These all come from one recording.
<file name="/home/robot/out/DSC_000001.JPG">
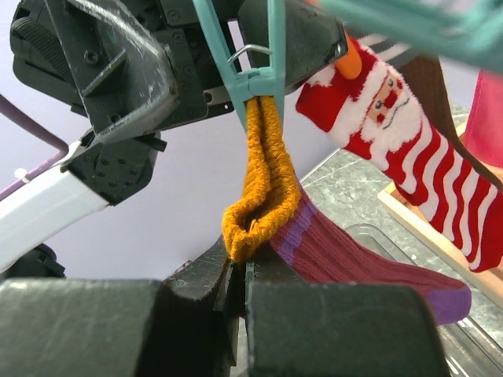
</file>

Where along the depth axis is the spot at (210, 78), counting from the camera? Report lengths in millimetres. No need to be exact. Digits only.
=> 190
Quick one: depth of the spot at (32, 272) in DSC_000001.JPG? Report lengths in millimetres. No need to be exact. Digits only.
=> 379
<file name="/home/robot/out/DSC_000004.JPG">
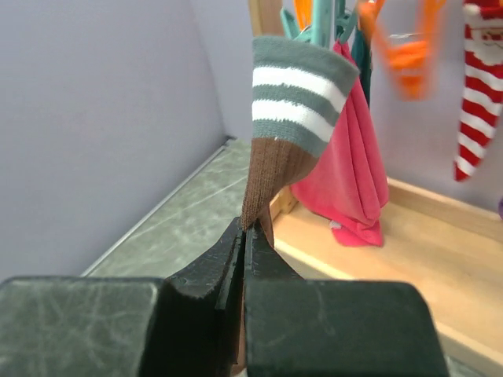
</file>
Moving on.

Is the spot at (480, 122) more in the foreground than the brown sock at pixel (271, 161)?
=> No
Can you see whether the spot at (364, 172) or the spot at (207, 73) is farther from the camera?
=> spot at (207, 73)
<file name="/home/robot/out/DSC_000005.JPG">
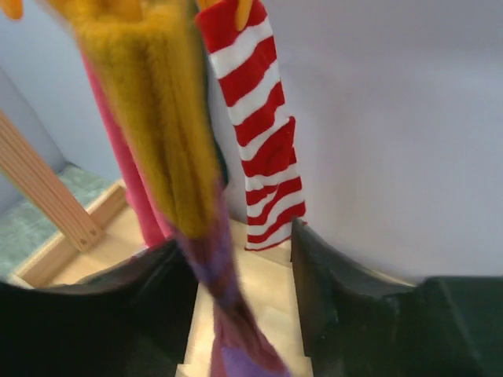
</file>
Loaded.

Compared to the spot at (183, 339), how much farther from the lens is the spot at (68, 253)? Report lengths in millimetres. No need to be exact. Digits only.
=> 407
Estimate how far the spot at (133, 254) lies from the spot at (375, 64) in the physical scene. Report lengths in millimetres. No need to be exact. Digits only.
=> 455
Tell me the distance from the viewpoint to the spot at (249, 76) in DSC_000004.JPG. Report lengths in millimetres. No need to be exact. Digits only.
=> 673
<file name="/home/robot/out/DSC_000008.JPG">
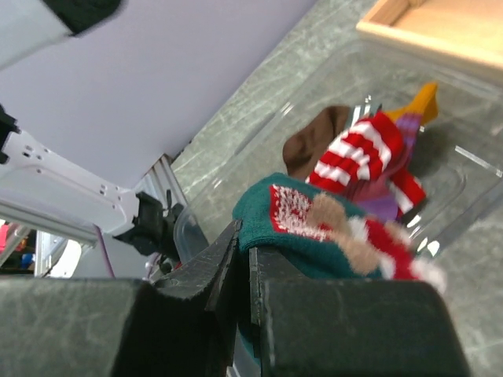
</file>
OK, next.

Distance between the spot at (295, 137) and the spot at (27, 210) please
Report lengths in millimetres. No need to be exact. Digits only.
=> 645
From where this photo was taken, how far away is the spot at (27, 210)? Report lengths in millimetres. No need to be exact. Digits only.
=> 706
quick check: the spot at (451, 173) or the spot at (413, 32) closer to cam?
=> spot at (451, 173)
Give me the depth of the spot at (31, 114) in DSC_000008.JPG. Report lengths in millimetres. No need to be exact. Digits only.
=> 626
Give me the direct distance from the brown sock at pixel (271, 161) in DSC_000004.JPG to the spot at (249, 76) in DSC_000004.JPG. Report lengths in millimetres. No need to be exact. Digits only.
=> 577
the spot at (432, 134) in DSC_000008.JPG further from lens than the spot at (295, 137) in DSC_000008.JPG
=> No
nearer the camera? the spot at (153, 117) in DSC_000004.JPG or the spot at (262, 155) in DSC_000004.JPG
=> spot at (262, 155) in DSC_000004.JPG
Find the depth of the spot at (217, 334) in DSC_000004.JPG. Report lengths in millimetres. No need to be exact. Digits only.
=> 56
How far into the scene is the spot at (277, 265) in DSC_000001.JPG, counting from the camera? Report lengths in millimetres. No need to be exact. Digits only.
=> 88
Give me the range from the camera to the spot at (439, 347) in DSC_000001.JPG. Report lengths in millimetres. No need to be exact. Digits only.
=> 30
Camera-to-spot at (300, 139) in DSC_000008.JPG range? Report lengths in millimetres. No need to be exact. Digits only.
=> 486
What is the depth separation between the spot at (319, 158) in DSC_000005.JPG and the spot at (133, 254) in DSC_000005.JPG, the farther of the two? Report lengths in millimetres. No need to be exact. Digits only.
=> 182
